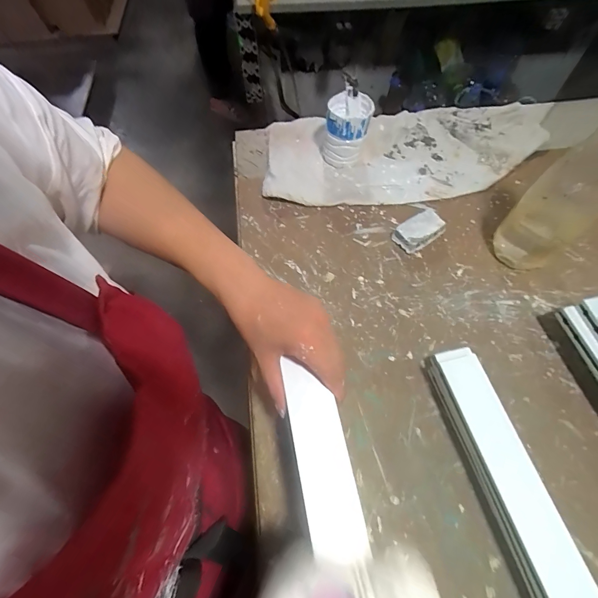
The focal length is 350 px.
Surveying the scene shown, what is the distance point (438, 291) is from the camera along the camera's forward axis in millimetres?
450

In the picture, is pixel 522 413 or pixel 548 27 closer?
pixel 522 413

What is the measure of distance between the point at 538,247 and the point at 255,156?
43.6 cm

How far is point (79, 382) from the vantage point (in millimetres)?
167

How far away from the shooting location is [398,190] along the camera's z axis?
0.54 metres

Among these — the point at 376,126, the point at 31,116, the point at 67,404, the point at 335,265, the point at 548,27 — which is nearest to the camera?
the point at 67,404

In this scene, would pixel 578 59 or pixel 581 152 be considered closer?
pixel 581 152

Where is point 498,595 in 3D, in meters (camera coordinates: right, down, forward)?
(0.174, 0.258, 0.306)

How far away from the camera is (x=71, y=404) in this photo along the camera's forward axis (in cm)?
16.2

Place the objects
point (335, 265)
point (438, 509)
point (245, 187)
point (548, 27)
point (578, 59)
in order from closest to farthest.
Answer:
point (438, 509) < point (335, 265) < point (245, 187) < point (548, 27) < point (578, 59)

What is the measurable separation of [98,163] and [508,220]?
1.541 ft

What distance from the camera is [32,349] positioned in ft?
0.52

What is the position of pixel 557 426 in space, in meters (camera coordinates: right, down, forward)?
(0.274, 0.135, 0.373)

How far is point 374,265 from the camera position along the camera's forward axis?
0.47 meters

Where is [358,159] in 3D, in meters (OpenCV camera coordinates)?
(0.096, -0.227, 0.571)

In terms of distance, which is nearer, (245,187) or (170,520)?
(170,520)

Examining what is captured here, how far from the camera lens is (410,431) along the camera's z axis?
0.37m

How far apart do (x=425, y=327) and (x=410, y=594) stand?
11.03 inches

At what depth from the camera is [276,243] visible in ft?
1.62

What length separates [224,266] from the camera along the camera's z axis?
305 mm

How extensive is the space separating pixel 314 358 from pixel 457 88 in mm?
1365

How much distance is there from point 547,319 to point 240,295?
0.37 meters

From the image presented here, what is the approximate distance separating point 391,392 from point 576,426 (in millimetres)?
195
